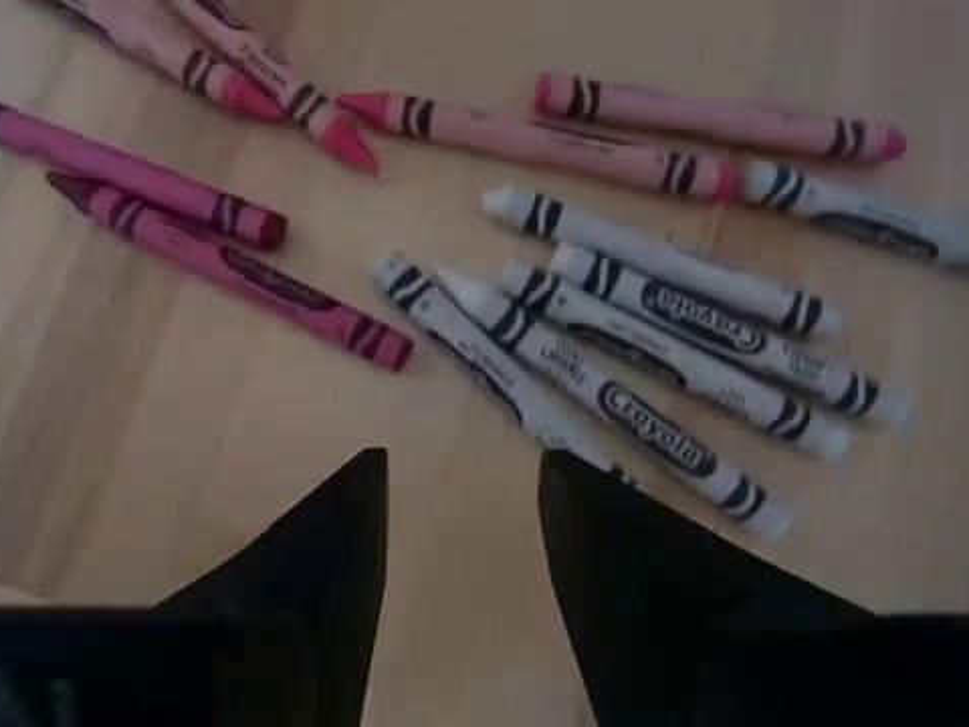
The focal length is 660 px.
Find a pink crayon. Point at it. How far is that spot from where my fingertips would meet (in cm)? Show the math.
Where the fingertips would meet: pixel (470, 483), depth ~ 11.0 cm
Pink crayon: pixel (735, 122), depth ~ 15.0 cm
Forward = object depth - fingertip depth = 15.0 - 11.0 = 4.0 cm
Right of the fingertips ~ 6.5 cm
Down from the fingertips ~ -7.6 cm
Straight-line distance = sqrt(forward**2 + right**2 + down**2) = sqrt(4.0**2 + 6.5**2 + (-7.6)**2) = 10.8 cm
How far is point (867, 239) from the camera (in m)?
0.150
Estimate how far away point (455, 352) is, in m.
0.144
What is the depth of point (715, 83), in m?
0.155
